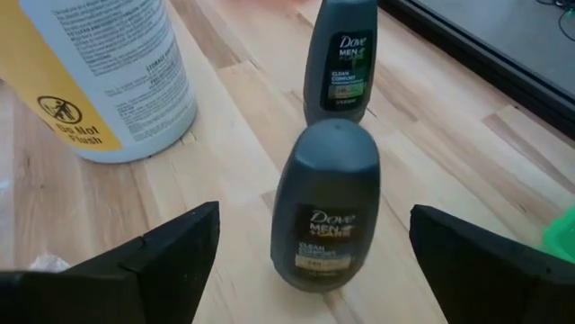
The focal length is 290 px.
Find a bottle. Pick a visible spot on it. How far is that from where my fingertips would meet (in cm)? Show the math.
Where the fingertips would meet: at (315, 212), depth: about 10.9 cm
Bottle: at (326, 207), depth: about 10.1 cm
Ahead = object depth - fingertip depth = 10.1 - 10.9 = -0.8 cm
Right of the fingertips: about 0.3 cm
Down from the fingertips: about -0.3 cm
Total distance = sqrt(ahead^2 + right^2 + down^2) = sqrt((-0.8)^2 + 0.3^2 + (-0.3)^2) = 0.9 cm
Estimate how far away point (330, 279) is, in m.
0.129
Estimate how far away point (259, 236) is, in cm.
19.0
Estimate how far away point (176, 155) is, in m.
0.228
